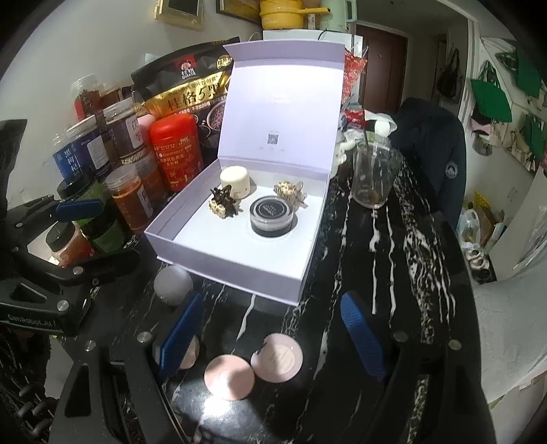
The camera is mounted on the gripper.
Given the red canister and the open lavender gift box, the farther one from the lens is the red canister.
The camera is separated from the cream round jar at (234, 181) by 35.1 cm.
Looking at the gold oat bag and the dark jacket, the one further back is the dark jacket.
From where the picture was taken, the black-lidded jar at (270, 216) is about 30.6 cm away.
A string stretched from the open lavender gift box at (238, 273) to the dark jacket at (431, 147) would measure 65.8 cm.
